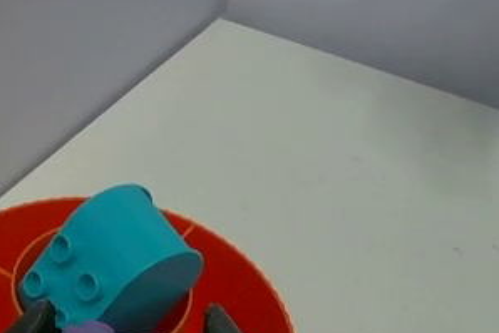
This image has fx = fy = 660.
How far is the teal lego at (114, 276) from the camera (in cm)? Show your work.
Physical size: about 4.5 cm
Opposite edges: (61, 227), (162, 319)
Size in pixels = sqrt((162 - 61)^2 + (319 - 227)^2) = 137 px
Distance = focal length * physical size / size in pixels = 660 * 4.5 / 137 = 21.7 cm
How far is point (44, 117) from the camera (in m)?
0.464
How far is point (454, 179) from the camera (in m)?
0.559
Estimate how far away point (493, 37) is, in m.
0.689
